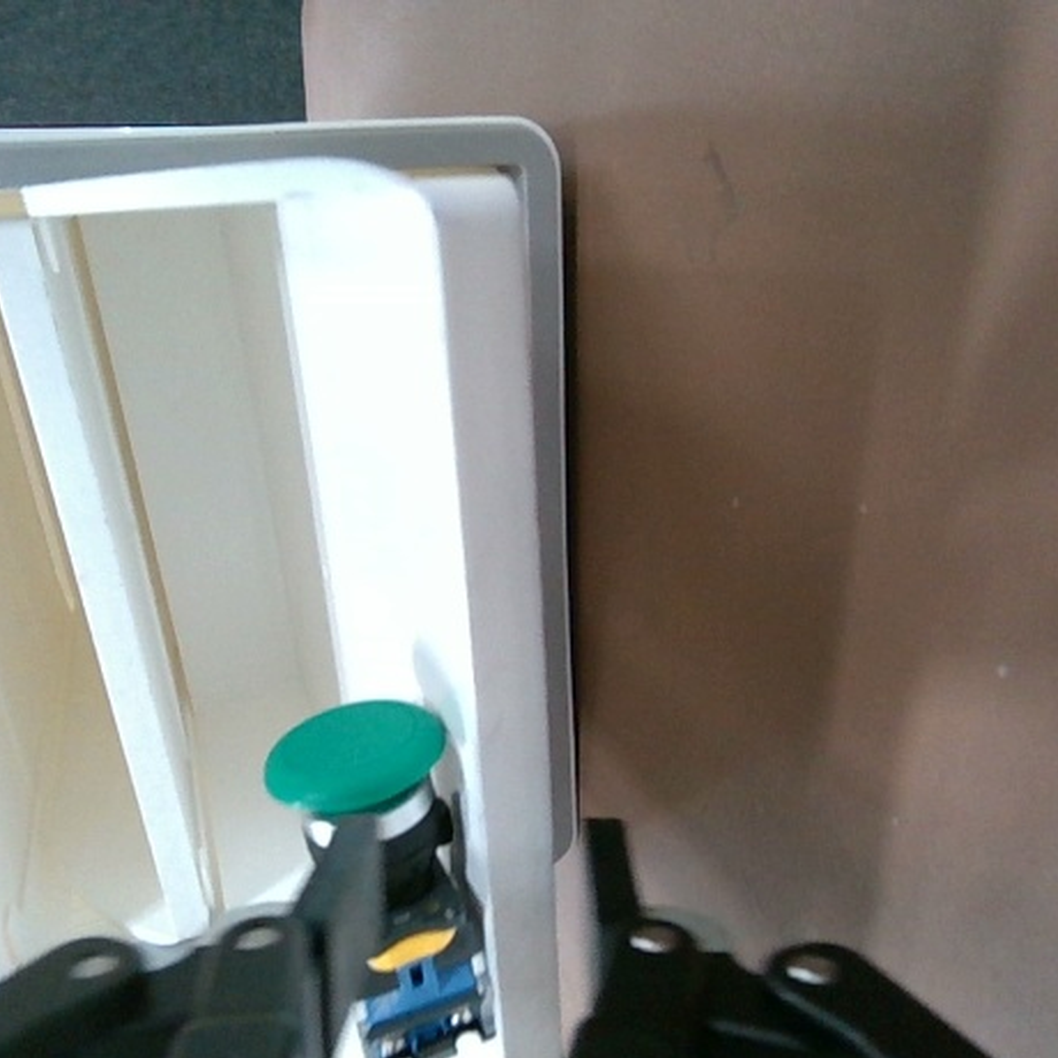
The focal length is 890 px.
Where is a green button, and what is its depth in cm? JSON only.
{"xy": [357, 757], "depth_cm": 19.1}
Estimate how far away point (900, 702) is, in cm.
17.7
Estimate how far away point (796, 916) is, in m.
0.23
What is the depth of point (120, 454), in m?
0.28
